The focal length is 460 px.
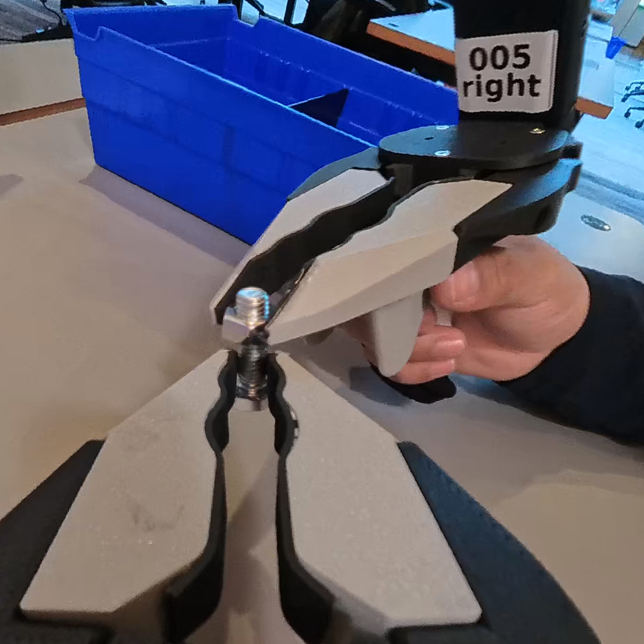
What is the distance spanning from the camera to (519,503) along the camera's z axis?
9.81 inches

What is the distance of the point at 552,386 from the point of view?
0.291 m

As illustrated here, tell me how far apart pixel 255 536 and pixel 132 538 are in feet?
0.443

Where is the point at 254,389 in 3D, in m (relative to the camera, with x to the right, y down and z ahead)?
(-0.021, 0.022, 0.138)

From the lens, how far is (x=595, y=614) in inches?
8.33

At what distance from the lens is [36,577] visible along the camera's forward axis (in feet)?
0.188

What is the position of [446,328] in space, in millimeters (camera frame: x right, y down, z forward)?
(53, 6, 219)

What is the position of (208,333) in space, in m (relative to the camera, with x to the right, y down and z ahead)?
(-0.071, 0.009, 0.279)

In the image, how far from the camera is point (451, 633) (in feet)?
0.194

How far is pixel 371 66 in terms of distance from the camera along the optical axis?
472 mm

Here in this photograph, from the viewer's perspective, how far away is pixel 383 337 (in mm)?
168

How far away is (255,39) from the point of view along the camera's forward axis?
498 millimetres

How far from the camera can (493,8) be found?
0.665 ft
